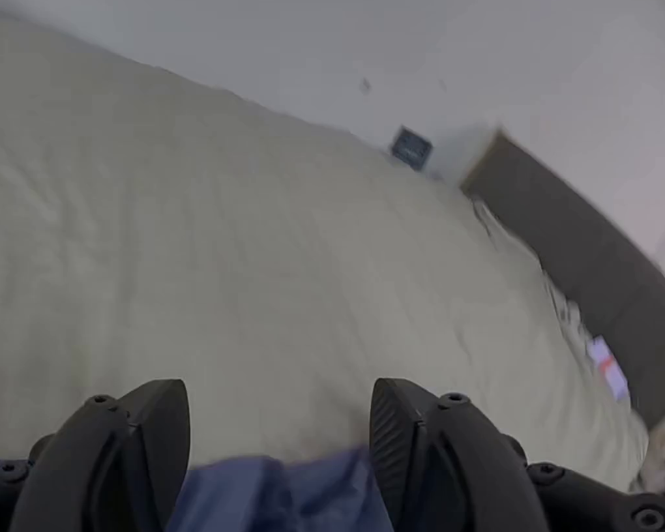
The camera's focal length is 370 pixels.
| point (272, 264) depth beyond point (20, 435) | 30.0 centimeters |
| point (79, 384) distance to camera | 20.6 centimeters |
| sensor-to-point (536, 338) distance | 84.4 centimeters |
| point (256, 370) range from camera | 31.9 centimeters |
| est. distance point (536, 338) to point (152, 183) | 90.3 centimeters |
